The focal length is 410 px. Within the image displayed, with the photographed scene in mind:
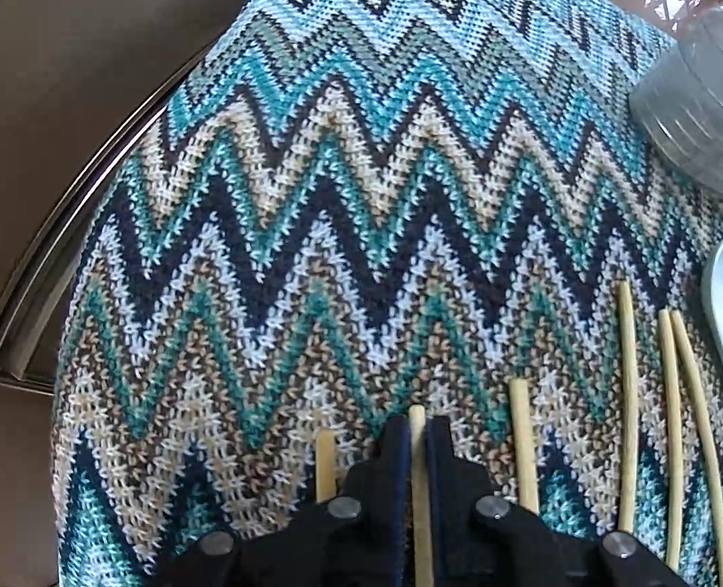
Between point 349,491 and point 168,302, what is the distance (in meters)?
0.08

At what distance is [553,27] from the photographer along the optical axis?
194mm

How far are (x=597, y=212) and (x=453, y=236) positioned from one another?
2.69 inches

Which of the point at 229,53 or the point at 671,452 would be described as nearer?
the point at 671,452

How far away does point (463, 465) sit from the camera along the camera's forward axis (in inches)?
3.63

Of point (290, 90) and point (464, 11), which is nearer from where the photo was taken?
point (290, 90)

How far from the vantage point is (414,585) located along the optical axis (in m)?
0.10

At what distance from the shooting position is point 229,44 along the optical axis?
0.550ft

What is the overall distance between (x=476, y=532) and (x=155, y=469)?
0.10 m

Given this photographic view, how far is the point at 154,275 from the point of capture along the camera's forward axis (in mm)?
128

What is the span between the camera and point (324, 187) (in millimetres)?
145

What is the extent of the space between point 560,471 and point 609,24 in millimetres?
294

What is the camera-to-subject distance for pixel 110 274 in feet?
0.41

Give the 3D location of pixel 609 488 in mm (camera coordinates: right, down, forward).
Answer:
(87, 70, 116)

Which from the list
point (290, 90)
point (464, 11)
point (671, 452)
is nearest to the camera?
point (671, 452)

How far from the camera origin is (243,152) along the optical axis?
14.6cm

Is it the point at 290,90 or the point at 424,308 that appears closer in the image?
the point at 424,308

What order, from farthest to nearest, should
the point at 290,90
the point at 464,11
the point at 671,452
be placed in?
the point at 464,11
the point at 290,90
the point at 671,452

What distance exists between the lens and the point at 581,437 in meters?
0.12

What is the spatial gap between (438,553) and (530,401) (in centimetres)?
7.1

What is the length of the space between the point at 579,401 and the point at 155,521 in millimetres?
148

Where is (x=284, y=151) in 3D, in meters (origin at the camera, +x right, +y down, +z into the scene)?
(-0.030, -0.053, 0.148)

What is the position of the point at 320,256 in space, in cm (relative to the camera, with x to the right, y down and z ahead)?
(-1.4, -1.2, 13.6)
